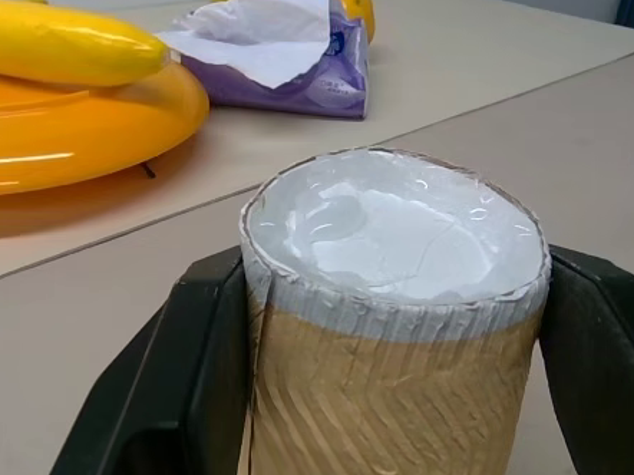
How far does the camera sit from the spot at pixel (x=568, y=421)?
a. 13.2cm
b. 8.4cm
b
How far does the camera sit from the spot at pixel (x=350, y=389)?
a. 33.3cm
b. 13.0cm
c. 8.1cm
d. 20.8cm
c
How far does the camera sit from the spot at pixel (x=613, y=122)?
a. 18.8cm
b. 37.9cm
b
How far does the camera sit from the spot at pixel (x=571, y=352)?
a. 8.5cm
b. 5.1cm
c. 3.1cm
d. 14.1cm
a
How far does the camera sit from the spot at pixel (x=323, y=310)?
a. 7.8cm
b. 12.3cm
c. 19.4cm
a
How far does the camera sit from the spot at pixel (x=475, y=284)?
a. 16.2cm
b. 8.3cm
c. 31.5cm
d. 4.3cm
b
